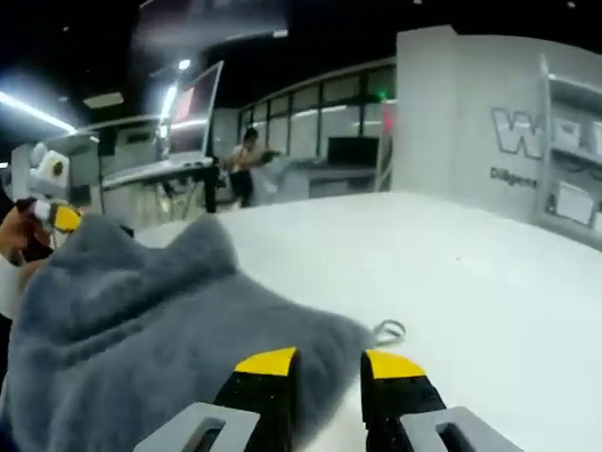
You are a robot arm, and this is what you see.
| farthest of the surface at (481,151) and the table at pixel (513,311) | The surface at (481,151) |
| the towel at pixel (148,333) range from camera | 162 mm |
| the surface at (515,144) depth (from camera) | 1630 mm |
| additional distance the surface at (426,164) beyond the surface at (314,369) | 2329 mm |
